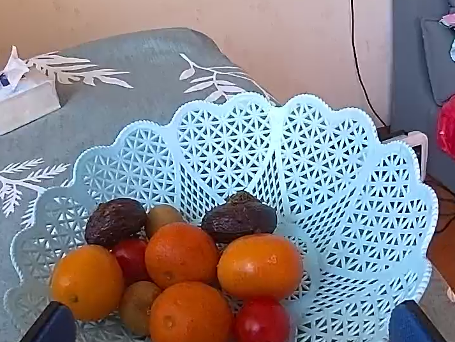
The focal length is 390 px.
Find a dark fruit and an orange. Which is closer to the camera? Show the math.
Dark fruit: at (117, 219), depth ≈ 21.3 cm
Orange: at (192, 318), depth ≈ 16.4 cm
Comparison: 16.4 < 21.3
Answer: orange
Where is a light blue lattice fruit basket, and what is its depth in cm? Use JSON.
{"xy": [351, 199], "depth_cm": 21.6}
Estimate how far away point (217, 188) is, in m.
0.269
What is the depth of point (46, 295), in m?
0.183
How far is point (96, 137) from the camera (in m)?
0.384
